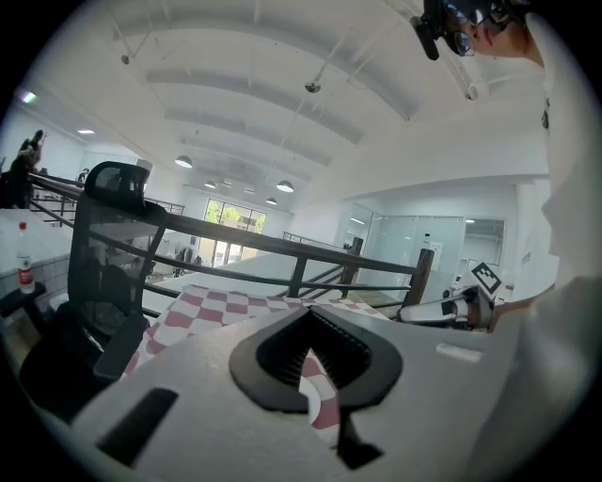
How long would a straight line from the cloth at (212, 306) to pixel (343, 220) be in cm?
387

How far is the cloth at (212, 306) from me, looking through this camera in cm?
47

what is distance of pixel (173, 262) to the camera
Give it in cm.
58

